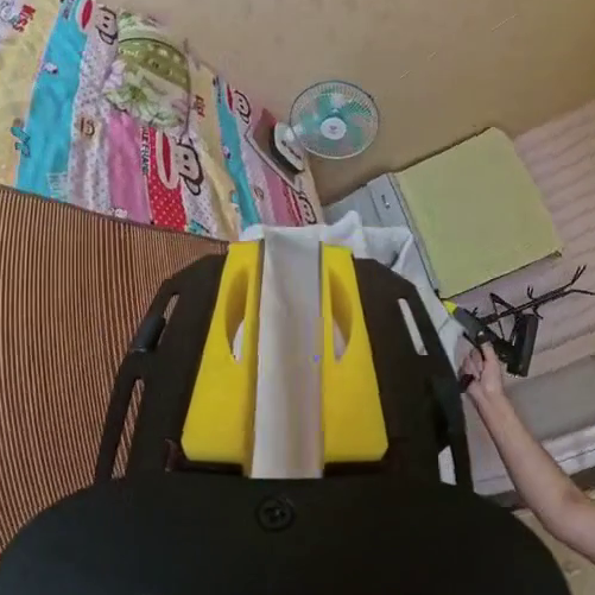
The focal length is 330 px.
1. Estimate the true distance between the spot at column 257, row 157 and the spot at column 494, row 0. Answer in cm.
Close to 124.5 centimetres.
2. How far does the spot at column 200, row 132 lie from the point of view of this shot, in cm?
It's roughly 87.6 centimetres from the lens.
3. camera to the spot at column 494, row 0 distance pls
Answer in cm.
Maybe 89.2 centimetres.
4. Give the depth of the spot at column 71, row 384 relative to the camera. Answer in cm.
I'd say 42.4 centimetres.
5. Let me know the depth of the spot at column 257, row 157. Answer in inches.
44.2 inches from the camera.
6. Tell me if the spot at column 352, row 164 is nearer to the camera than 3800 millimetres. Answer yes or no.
yes
